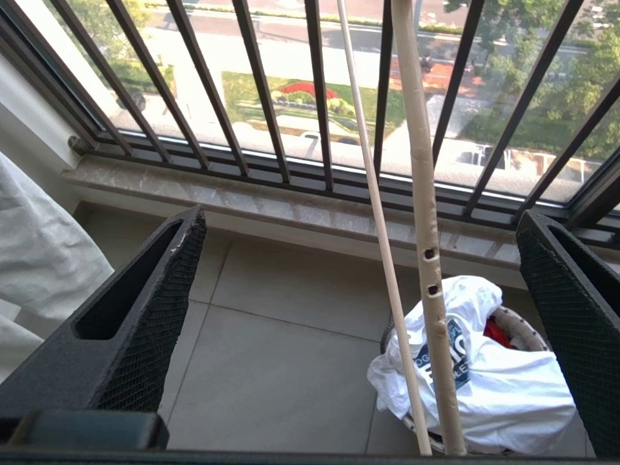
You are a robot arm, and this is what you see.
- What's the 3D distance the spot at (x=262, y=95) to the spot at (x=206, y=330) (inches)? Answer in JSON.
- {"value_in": 33.7}
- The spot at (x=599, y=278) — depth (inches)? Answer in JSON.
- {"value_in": 3.7}
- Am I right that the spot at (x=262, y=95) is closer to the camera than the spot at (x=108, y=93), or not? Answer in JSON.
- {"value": true}
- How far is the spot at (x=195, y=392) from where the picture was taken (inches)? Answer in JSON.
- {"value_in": 54.6}
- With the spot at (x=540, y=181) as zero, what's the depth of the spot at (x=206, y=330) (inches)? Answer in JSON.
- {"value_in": 19.8}
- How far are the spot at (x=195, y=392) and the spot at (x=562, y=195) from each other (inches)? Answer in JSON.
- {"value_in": 48.8}
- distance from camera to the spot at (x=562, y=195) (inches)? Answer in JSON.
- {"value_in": 41.3}
